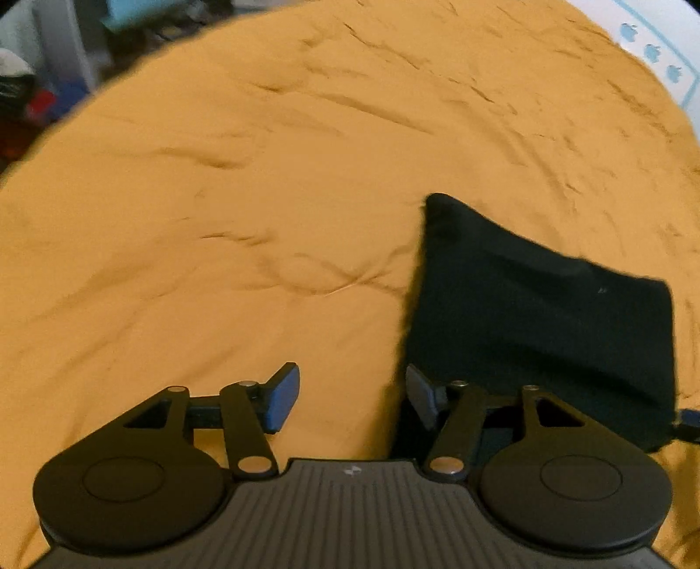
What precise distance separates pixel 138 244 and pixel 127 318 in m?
0.050

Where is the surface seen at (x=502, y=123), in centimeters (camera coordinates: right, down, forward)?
(19.9, -22.1, 35.0)

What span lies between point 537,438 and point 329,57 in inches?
15.91

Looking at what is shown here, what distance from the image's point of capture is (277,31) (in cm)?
30.6

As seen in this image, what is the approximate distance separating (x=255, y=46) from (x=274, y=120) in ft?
0.477

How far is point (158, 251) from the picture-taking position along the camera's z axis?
0.179 meters

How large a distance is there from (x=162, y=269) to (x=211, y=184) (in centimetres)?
7.2

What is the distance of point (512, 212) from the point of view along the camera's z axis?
10.98 inches

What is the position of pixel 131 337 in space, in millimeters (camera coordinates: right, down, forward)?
(-124, 25, 154)

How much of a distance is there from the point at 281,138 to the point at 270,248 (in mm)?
107

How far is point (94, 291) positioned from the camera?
0.156 meters

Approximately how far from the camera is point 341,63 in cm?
31.0

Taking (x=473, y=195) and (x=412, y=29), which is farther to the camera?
(x=412, y=29)

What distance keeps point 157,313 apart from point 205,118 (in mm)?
173

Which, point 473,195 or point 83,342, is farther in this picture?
point 473,195

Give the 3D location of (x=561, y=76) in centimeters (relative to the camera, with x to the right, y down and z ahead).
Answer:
(54.0, -55.4, 56.3)

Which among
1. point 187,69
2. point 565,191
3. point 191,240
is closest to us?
point 191,240

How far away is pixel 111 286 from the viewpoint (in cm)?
16.1

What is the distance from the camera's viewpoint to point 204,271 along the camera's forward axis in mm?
185

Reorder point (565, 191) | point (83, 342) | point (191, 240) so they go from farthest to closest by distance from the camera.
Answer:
point (565, 191)
point (191, 240)
point (83, 342)

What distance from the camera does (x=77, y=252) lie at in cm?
15.9

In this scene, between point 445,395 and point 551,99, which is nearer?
point 445,395

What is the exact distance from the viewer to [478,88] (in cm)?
37.9
